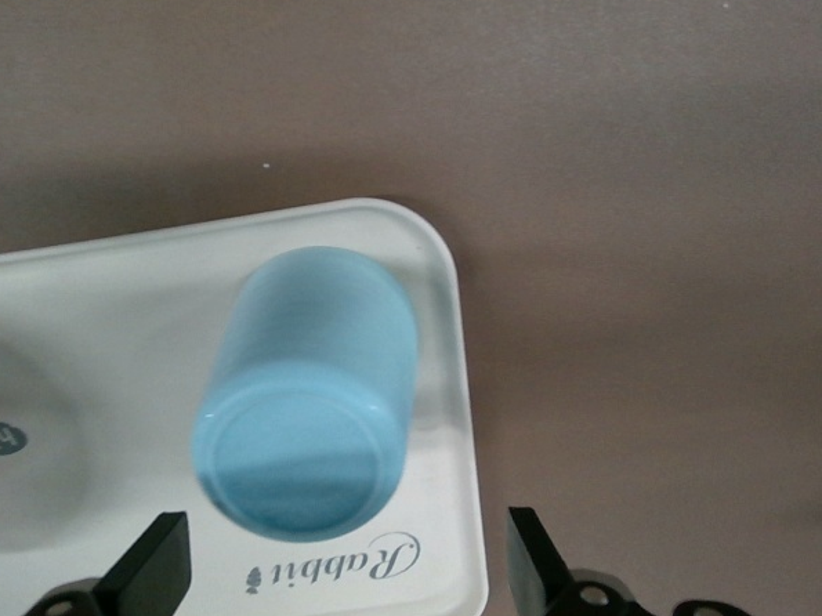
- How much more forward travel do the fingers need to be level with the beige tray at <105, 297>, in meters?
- Roughly 0.048 m ahead of the tips.
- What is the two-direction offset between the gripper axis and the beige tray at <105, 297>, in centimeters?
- Shift 9.8 cm left and 6.6 cm up.
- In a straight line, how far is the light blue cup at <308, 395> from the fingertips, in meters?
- 0.056 m.
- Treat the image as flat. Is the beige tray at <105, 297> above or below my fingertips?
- In the image, the beige tray at <105, 297> is above the fingertips.
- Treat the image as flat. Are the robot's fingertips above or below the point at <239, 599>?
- The robot's fingertips appear above the point at <239, 599> in the image.
